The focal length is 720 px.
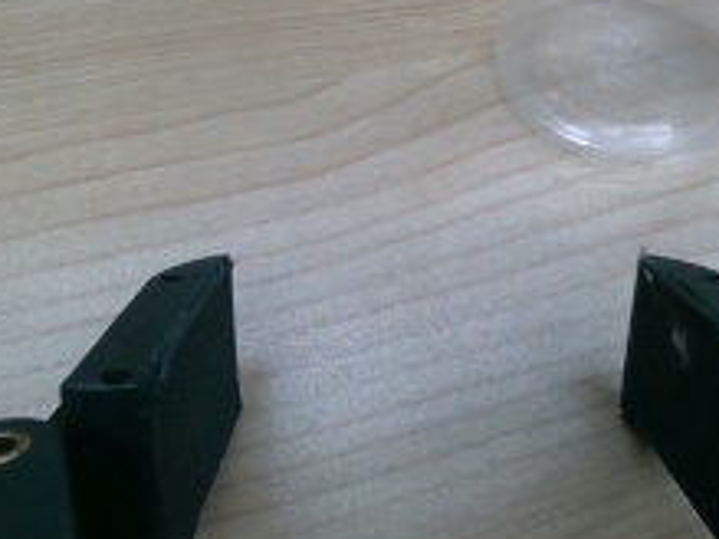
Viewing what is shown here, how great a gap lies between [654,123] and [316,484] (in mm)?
82

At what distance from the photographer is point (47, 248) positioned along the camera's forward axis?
0.398 feet

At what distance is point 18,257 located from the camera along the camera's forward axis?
12.1 centimetres

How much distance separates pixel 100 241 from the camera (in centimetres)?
12.2

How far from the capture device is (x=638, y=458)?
103 millimetres

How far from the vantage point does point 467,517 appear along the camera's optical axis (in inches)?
3.89

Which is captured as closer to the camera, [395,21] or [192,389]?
[192,389]

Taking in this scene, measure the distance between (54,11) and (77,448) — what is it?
0.12 m

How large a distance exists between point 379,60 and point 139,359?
0.09 m

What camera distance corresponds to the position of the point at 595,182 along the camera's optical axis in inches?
5.03

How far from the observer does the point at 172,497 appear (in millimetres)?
69

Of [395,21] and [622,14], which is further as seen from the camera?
[395,21]

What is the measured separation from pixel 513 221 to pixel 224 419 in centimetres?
6.1

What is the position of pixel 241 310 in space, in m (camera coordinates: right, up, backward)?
(-0.019, -0.007, -0.116)

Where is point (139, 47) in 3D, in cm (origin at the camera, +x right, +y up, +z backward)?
(-4.5, 4.5, -14.6)

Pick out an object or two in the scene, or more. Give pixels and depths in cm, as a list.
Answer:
- cup [654, 14]: 10.4 cm

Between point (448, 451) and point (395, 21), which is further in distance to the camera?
point (395, 21)

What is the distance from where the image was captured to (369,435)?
105 millimetres
